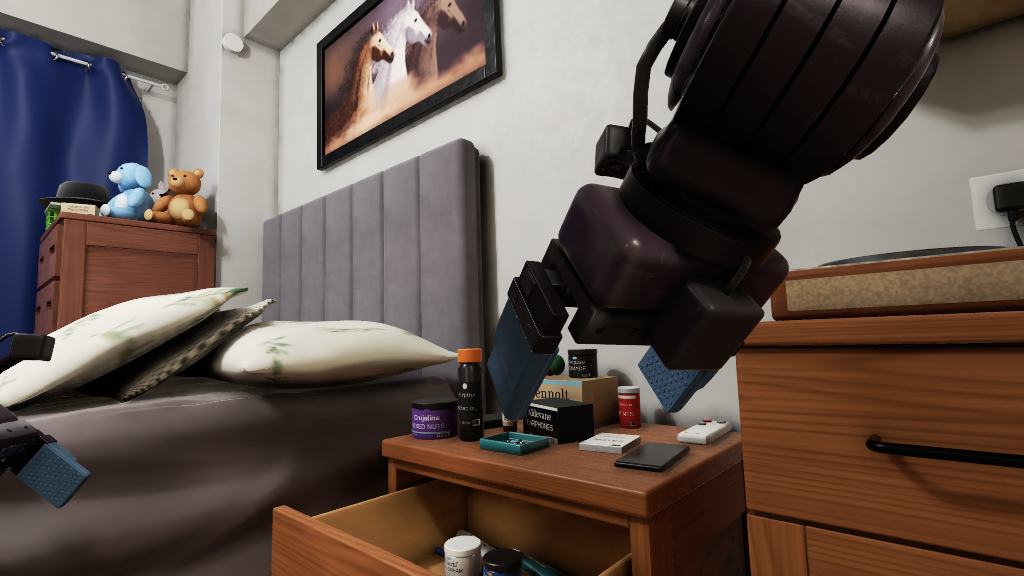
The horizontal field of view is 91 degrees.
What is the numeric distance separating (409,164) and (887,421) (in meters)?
1.372

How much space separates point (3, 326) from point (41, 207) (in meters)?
0.545

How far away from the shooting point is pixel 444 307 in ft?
4.605

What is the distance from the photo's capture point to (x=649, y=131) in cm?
112.8

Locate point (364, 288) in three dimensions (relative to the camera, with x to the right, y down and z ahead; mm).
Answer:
(-497, 2, 1683)

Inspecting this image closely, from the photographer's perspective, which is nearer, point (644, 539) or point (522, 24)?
point (644, 539)

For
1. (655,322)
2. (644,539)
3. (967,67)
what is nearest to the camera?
(655,322)

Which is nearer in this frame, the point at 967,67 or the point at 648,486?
the point at 648,486

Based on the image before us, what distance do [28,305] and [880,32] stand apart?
3.049 m

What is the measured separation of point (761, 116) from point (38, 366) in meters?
1.208

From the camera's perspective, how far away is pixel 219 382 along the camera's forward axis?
4.586 feet

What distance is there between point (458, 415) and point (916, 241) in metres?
0.858

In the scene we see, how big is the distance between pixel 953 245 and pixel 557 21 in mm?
1014

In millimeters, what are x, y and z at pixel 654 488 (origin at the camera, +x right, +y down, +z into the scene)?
(180, 253, 631)

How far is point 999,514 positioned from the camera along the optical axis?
0.406 m

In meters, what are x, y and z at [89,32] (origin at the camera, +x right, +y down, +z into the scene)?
(-1.988, -1.202, 2.352)

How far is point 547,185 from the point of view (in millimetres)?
1317

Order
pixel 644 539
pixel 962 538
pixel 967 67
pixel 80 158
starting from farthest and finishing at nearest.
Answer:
pixel 80 158, pixel 967 67, pixel 644 539, pixel 962 538

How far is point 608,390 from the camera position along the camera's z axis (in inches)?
42.47

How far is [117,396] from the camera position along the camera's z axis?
0.991 m

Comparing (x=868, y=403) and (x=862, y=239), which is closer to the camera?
(x=868, y=403)

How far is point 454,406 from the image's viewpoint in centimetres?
100.2

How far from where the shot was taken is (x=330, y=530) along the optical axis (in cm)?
69.1
